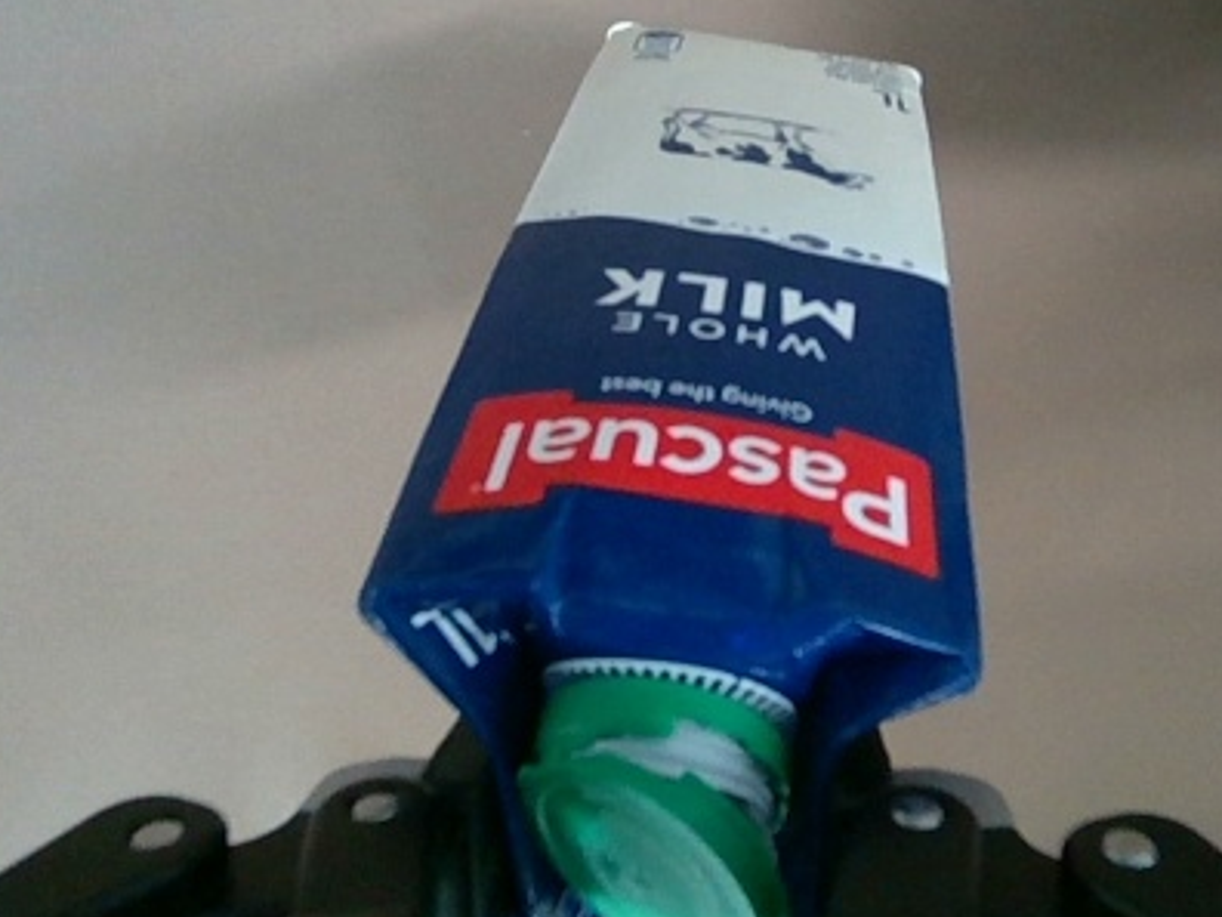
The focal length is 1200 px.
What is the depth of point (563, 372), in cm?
14.5
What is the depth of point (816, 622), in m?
0.122
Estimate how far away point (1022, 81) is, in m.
0.416
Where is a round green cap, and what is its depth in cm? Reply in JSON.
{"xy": [658, 847], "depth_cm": 11.9}
